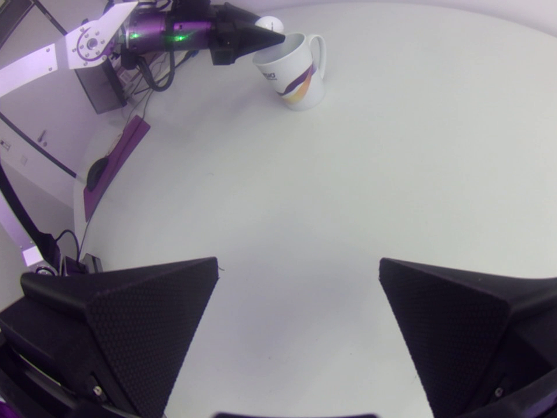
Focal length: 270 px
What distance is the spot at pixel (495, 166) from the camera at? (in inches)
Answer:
8.1
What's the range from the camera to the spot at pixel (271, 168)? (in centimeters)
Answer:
35.6
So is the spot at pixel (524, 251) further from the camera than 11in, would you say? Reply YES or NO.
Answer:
NO.
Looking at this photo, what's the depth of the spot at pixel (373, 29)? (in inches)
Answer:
16.2
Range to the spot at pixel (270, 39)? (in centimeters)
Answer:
28.5
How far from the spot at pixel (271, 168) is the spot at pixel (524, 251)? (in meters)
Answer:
0.317
